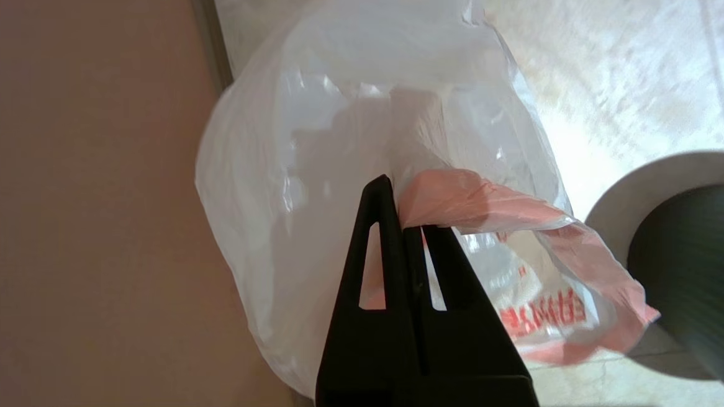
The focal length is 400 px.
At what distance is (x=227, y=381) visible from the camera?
441mm

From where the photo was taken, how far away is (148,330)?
0.352 meters

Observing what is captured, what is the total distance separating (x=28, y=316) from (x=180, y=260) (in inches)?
6.15

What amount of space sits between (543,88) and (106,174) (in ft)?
1.660

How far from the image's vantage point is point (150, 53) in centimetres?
43.0

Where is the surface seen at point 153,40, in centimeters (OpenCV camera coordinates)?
(-22.7, -17.6, 43.6)

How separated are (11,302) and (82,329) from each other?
0.054 metres

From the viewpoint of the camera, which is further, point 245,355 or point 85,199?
point 245,355

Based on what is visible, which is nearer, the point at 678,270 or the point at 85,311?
the point at 85,311

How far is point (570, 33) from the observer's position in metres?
0.520

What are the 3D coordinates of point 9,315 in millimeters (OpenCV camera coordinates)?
(-218, 69, 247)

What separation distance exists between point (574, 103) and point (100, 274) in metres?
0.557

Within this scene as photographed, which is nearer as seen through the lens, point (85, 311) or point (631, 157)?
point (85, 311)

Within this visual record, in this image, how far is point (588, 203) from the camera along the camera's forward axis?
53.9cm

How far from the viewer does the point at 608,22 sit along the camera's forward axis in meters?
0.510

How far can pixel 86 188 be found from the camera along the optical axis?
0.321m

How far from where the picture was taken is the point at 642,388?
0.532m

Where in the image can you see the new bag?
(310,184)
